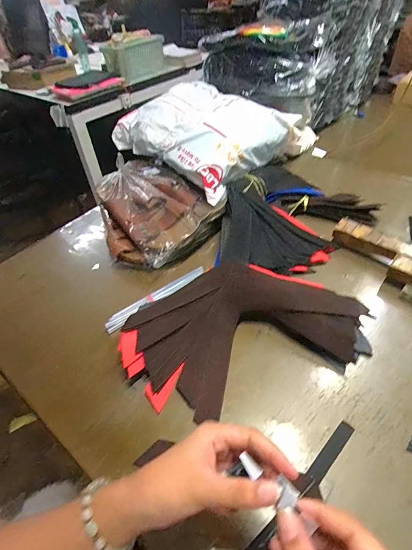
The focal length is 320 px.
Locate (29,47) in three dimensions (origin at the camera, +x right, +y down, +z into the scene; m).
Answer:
(-1.111, -1.434, 2.020)

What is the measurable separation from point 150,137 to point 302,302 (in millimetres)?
467

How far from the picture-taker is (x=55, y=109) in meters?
1.230

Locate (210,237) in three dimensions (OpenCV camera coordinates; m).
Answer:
(0.009, -0.076, 0.641)

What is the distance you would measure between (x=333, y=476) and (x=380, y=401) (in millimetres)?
114

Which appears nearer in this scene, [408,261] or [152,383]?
[152,383]

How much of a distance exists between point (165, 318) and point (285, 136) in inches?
18.79

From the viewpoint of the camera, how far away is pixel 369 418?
1.292 ft

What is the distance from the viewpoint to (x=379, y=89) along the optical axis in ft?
4.041

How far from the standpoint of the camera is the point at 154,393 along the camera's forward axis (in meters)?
0.428

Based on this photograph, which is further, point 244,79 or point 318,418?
point 244,79

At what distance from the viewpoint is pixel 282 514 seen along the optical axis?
211mm

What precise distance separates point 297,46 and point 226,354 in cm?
66.1

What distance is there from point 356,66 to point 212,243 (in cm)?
80.7

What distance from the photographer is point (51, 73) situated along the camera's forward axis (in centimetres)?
144.6

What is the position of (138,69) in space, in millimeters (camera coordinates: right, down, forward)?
(-302, -911, 1423)

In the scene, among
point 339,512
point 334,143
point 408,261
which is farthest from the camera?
point 334,143

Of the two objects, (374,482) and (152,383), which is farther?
(152,383)

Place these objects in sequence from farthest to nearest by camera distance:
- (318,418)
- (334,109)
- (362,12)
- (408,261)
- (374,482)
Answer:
(334,109), (362,12), (408,261), (318,418), (374,482)

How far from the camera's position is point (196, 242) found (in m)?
0.621

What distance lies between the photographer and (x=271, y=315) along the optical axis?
1.578 ft

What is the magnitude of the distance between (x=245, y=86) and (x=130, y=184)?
355 mm

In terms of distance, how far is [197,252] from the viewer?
2.084 feet
